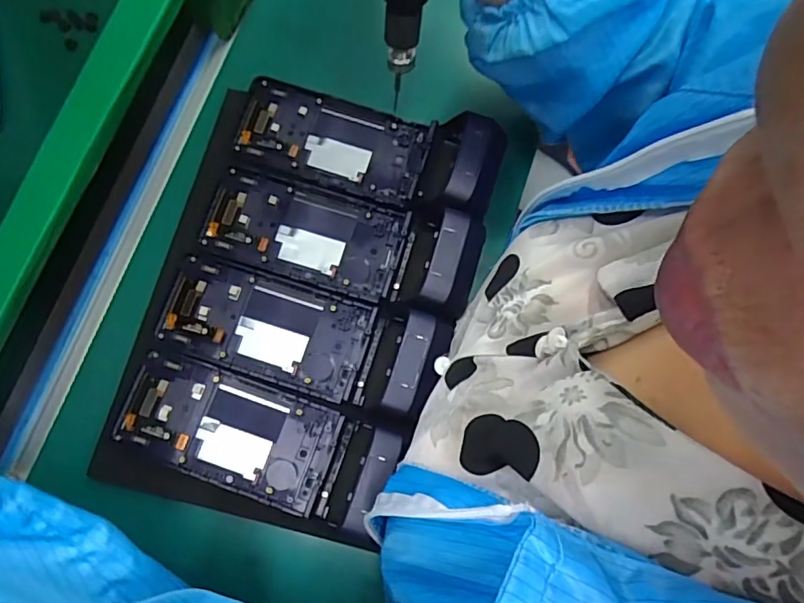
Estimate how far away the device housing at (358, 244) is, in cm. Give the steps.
Edges: (205, 217), (475, 269)
Real size ~ 22.1 cm
Size in the image = sqrt((475 - 205)**2 + (269 - 217)**2) = 275 px
Focal length ~ 520 px
Distance from the camera = focal length * real size / size in the image = 520 * 22.1 / 275 = 41.8 cm
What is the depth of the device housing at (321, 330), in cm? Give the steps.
Edges: (162, 308), (435, 377)
Real size ~ 21.6 cm
Size in the image = sqrt((435 - 162)**2 + (377 - 308)**2) = 282 px
Distance from the camera = focal length * real size / size in the image = 520 * 21.6 / 282 = 39.8 cm
